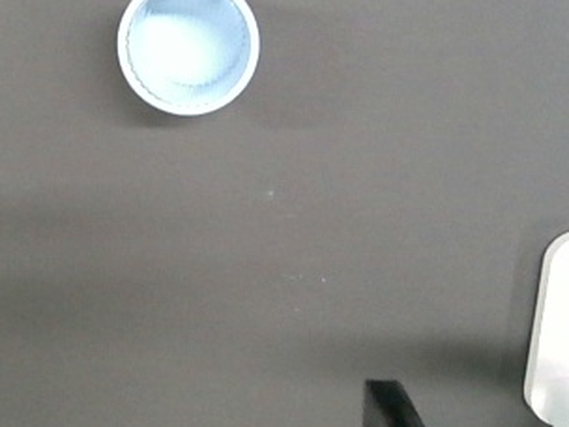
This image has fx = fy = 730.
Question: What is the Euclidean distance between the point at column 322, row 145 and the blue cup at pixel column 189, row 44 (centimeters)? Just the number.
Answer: 13.2

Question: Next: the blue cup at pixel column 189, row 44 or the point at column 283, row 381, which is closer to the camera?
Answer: blue cup at pixel column 189, row 44

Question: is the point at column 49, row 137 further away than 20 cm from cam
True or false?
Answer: true

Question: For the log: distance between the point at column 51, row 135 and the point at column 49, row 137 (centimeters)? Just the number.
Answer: 0.2

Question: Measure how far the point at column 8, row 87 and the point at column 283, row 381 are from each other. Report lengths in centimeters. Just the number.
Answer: 33.6

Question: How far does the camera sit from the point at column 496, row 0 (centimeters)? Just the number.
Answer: 56.4

